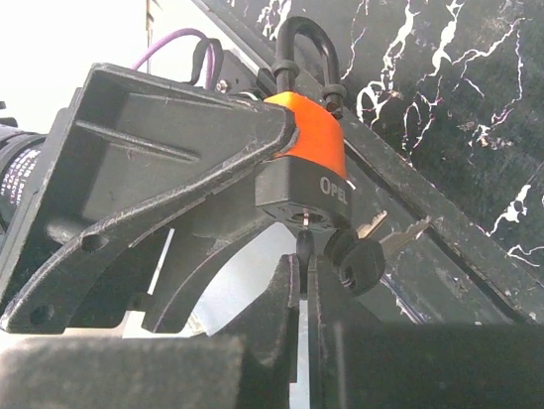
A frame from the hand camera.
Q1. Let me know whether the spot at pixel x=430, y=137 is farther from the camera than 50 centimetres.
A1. no

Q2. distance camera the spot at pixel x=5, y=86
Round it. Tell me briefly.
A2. Roughly 62 centimetres.

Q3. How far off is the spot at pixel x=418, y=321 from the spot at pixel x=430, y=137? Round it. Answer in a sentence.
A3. My estimate is 15 centimetres.

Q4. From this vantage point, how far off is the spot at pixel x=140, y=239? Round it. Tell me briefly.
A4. Maybe 16 centimetres.

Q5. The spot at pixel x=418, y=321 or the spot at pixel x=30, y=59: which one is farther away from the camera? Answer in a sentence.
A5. The spot at pixel x=30, y=59 is further away.

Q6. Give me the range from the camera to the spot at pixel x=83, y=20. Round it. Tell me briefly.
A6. Approximately 61 centimetres.

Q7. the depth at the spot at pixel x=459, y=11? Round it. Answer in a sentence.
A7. It's about 25 centimetres away.

